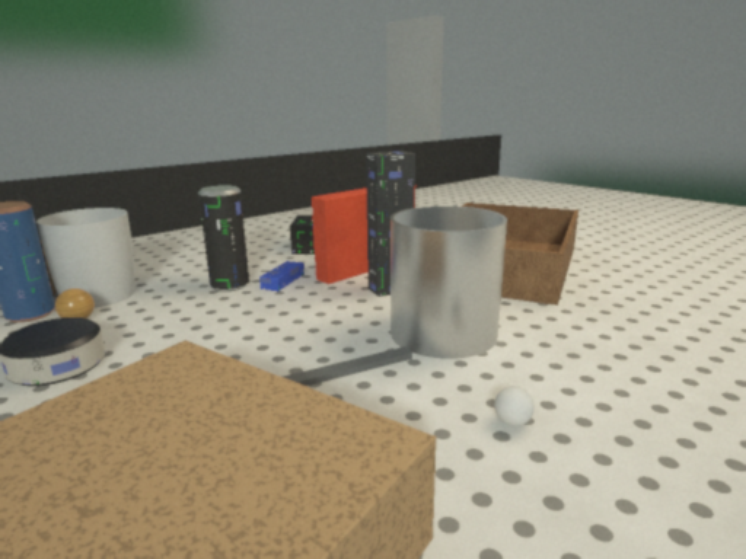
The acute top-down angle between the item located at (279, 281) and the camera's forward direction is 21 degrees.
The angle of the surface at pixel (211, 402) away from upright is 90 degrees.
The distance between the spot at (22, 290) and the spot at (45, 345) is 16.8 cm.
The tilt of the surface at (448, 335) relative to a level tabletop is 90 degrees.
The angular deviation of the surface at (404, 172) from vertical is 0 degrees.
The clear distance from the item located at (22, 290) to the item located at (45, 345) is 9.7 cm.
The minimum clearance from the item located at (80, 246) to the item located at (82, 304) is 1.6 cm.
